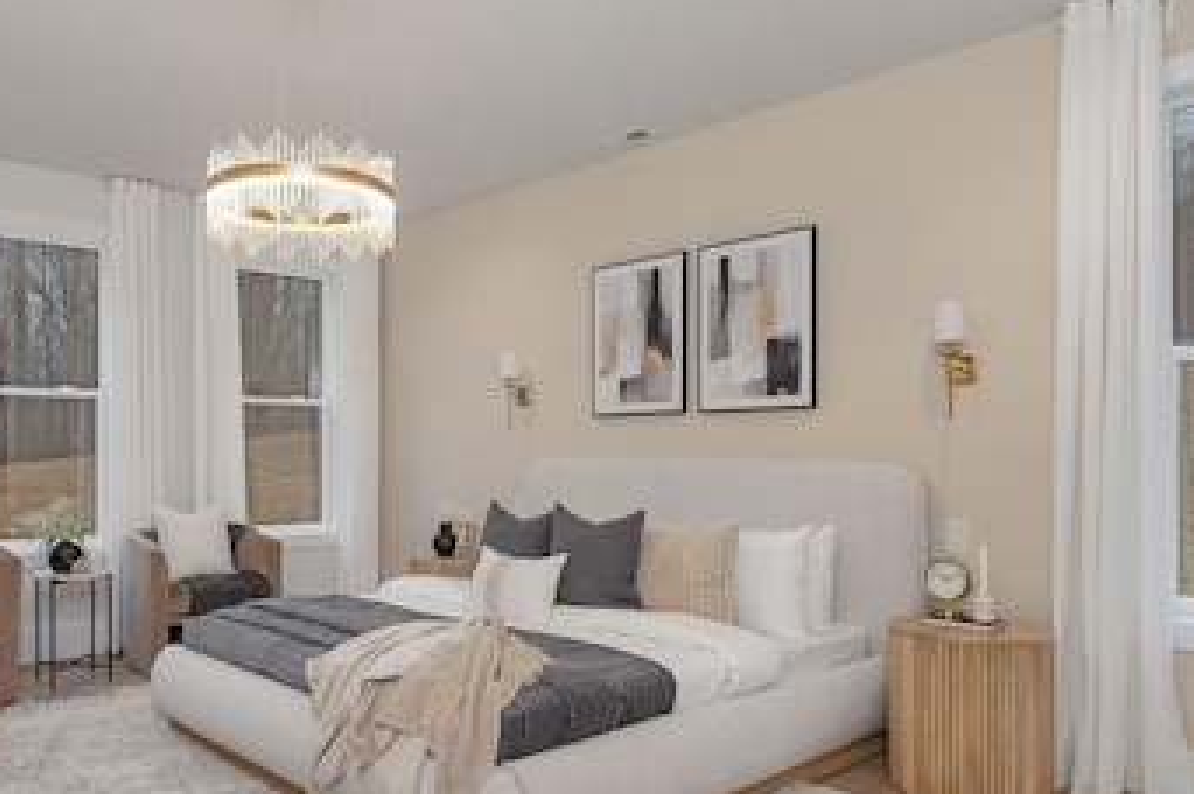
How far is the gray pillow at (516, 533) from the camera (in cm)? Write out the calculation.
Opposite edges: (482, 528), (553, 528)
True size: about 33.9 cm
Size in the image = 553 - 482 = 71 px
Focal length: about 950 px
Depth = focal length * true size / size in the image = 950 * 33.9 / 71 = 453.6 cm
